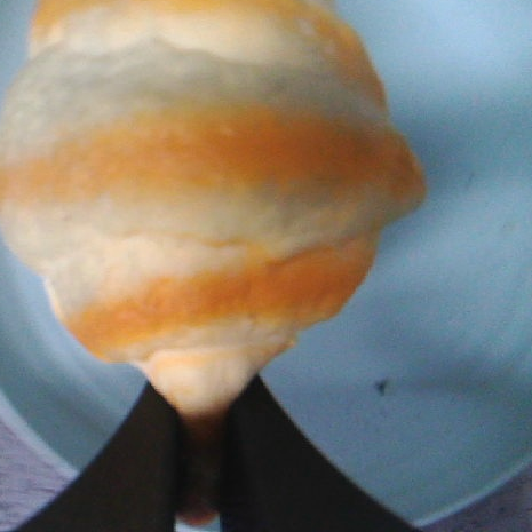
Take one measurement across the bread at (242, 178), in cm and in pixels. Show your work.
Actual span ≈ 7.8 cm
Opposite edges: (51, 301), (382, 90)
Span in the image = √((382 − 51)² + (301 − 90)²) = 393 px
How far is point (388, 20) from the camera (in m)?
0.19
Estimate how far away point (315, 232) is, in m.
0.10
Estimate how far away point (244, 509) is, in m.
0.07
